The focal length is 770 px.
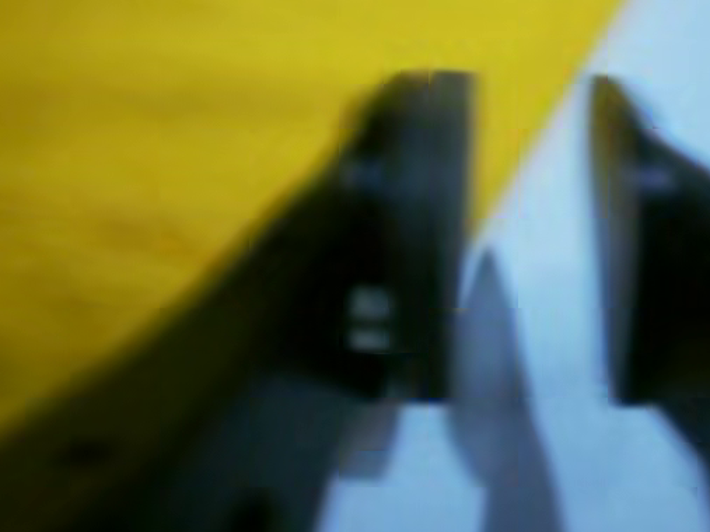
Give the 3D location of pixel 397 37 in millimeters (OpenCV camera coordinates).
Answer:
(9, -51, 169)

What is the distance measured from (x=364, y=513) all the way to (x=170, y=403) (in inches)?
4.17

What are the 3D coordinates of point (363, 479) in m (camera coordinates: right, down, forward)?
(0.003, 0.043, 0.165)

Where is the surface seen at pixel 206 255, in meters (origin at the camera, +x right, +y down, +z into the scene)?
(-0.029, -0.003, 0.166)

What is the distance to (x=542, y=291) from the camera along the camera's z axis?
167 mm

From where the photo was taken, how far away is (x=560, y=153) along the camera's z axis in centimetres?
16.9

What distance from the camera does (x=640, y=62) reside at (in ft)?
0.56

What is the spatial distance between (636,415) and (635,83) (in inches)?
3.00

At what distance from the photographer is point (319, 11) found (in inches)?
6.66

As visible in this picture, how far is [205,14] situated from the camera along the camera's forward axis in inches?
6.66

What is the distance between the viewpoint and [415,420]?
0.17 meters

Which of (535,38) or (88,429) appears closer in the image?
(88,429)

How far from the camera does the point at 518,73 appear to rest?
0.17m

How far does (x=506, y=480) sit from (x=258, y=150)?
0.09m

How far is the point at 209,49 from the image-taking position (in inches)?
6.65

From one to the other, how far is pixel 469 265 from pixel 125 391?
0.350ft

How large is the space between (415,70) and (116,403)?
0.12 meters

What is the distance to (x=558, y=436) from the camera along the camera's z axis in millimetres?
165

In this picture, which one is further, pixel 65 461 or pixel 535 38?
pixel 535 38

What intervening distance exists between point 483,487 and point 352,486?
27 mm
